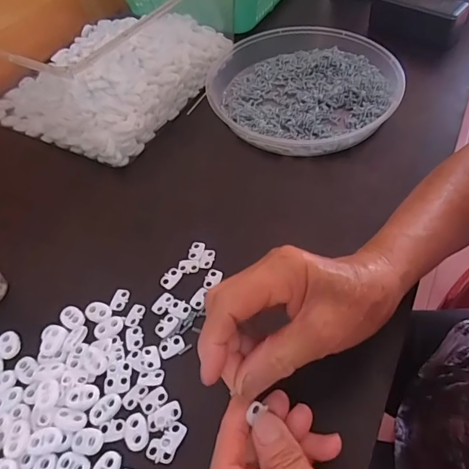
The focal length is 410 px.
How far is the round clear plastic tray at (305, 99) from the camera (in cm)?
51.4
